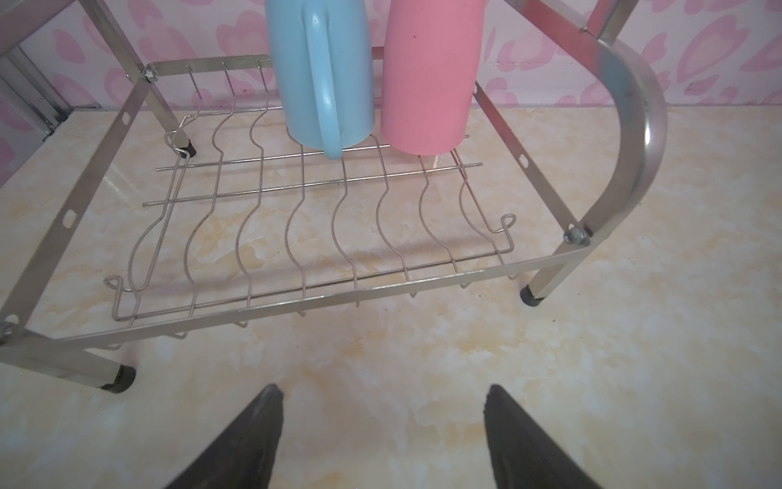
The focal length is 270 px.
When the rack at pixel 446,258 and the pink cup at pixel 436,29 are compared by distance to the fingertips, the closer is the rack.
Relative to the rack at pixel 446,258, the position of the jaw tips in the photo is lower.
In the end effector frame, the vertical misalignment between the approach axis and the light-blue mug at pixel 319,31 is 4.8 inches up.
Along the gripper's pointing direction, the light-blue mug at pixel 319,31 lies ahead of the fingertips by 5.7 inches.
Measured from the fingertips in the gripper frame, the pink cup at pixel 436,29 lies 1.5 inches right, 4.9 inches up and 6.0 inches forward.
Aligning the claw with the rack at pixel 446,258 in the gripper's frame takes 2.5 inches right and 1.3 inches down.
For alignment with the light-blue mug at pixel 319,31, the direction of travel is left.
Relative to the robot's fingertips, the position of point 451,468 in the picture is lower.
